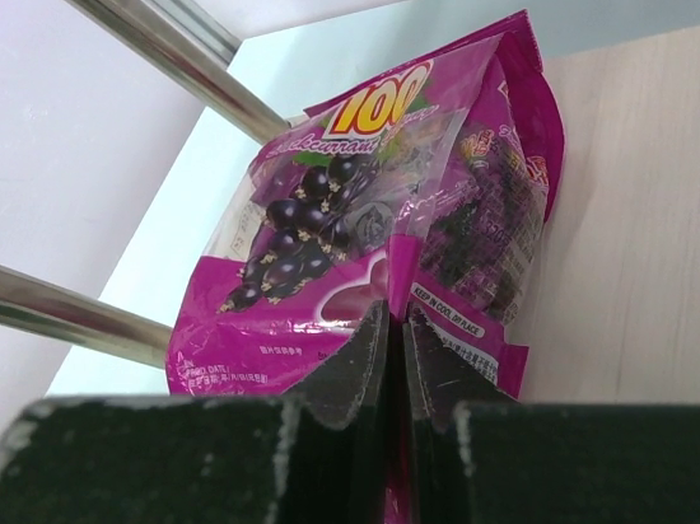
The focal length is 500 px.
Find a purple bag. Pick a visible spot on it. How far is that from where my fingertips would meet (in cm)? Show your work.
Where the fingertips would meet: pixel (397, 313), depth ≈ 14.9 cm
Purple bag: pixel (413, 188), depth ≈ 16.0 cm
Ahead = object depth - fingertip depth = 16.0 - 14.9 = 1.1 cm
Right of the fingertips ≈ 0.5 cm
Down from the fingertips ≈ -3.8 cm
Distance = √(ahead² + right² + down²) = √(1.1² + 0.5² + (-3.8)²) = 4.0 cm
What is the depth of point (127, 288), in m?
0.552
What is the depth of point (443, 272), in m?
0.150
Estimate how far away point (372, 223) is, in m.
0.165
